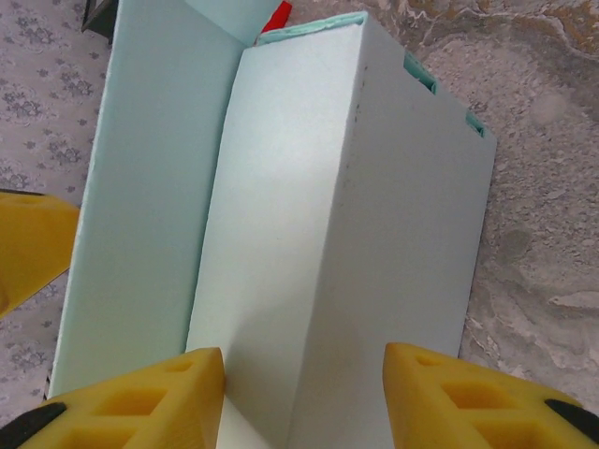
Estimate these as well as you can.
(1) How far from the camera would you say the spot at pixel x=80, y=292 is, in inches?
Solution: 3.3
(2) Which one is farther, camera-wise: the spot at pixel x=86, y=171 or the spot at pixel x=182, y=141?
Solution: spot at pixel x=86, y=171
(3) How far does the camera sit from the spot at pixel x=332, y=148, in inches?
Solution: 3.3
